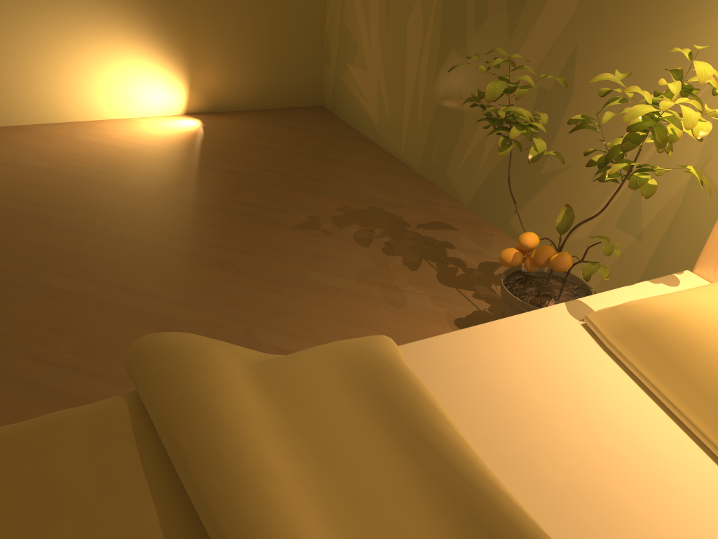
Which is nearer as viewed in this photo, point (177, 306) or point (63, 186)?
point (177, 306)

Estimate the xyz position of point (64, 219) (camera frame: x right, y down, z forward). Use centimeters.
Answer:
(-116, -20, 244)

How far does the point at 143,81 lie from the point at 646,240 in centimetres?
276

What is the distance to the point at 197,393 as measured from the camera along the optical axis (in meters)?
0.96

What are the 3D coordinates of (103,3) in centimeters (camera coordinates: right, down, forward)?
(-132, -137, 320)

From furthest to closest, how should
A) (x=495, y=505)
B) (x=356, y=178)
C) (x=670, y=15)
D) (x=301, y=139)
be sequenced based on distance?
(x=301, y=139) → (x=356, y=178) → (x=670, y=15) → (x=495, y=505)

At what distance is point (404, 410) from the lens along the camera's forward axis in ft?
3.33

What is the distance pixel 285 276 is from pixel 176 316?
0.42 metres

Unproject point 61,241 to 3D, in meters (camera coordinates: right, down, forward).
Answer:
(-1.10, -0.10, 2.29)

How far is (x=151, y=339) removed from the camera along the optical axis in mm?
1120

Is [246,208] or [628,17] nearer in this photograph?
[628,17]

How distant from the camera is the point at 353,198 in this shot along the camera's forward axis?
9.27 feet

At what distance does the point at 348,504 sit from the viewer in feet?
2.90

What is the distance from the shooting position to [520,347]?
4.26 feet

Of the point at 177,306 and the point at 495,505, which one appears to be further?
the point at 177,306

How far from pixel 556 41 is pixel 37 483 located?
2079mm

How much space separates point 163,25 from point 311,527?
3.22 meters

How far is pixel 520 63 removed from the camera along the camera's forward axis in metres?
2.38

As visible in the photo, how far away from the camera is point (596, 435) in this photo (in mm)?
1095

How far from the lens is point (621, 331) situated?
4.23 ft

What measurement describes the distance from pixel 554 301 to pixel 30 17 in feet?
9.48

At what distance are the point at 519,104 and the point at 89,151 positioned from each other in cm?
206

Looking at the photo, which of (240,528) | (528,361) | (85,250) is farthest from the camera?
(85,250)
